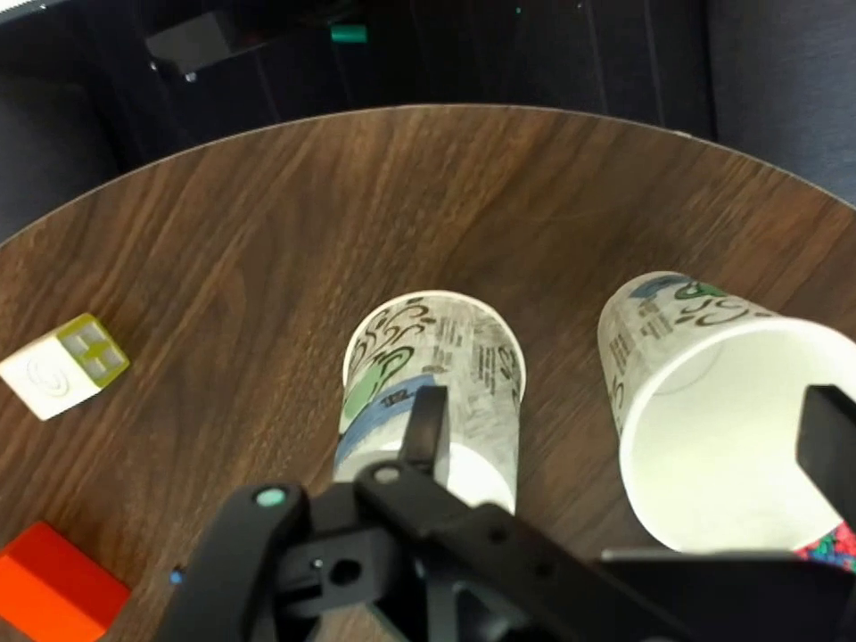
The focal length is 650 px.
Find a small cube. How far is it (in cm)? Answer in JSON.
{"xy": [70, 362], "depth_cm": 27.6}
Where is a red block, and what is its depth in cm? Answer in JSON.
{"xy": [43, 585], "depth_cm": 31.2}
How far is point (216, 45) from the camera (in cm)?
113.6
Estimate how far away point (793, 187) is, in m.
0.305
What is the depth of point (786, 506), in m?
0.234
